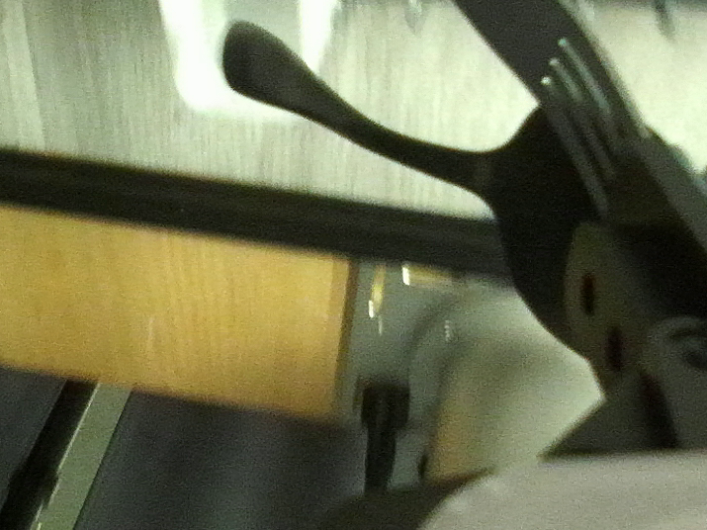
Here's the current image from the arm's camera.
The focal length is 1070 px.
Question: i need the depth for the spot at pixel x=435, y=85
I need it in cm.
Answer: 40.5 cm.

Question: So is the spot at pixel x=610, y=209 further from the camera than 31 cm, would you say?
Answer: No.

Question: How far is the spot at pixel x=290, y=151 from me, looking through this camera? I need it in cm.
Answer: 44.7 cm.

